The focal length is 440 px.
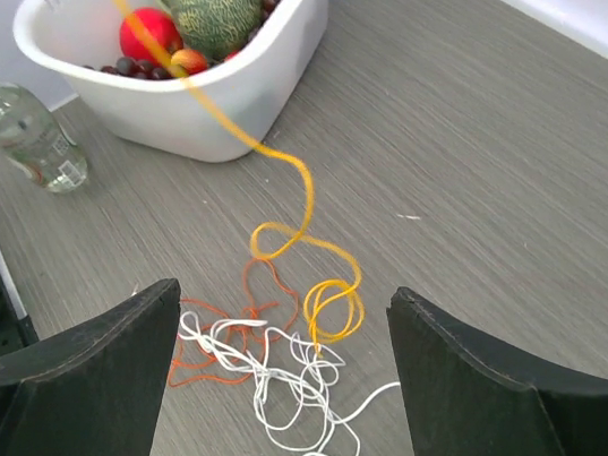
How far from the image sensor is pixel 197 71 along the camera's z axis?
50.2 centimetres

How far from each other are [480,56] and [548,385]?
579 millimetres

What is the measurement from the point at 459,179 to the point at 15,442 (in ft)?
1.539

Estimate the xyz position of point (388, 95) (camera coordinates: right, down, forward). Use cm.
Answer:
(10.2, -16.0, 54.2)

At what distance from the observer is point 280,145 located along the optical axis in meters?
0.520

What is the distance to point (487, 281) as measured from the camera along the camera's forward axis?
1.367 feet

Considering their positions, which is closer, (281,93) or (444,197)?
(444,197)

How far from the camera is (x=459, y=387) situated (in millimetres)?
89

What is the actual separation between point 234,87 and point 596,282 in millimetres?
373

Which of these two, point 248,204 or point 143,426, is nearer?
point 143,426

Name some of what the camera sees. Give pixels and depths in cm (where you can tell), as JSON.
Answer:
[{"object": "white tub", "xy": [199, 104], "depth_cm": 40.5}, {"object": "melon", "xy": [212, 7], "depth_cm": 50.0}, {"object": "red apple", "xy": [150, 31], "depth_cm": 53.9}, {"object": "yellow cable", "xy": [308, 200]}, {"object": "white cable", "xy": [256, 359]}, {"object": "orange cable", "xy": [276, 278]}]

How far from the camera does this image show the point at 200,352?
0.408 metres

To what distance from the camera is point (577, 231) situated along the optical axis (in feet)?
1.420

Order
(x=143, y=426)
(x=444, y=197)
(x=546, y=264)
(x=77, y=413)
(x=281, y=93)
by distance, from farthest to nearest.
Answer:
(x=281, y=93)
(x=444, y=197)
(x=546, y=264)
(x=143, y=426)
(x=77, y=413)

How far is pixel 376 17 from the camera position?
61.7cm

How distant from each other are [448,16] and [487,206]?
0.988ft

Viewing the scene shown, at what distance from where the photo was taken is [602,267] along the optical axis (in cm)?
41.3

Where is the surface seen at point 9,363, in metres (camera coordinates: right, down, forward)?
(-0.053, 0.024, 0.076)
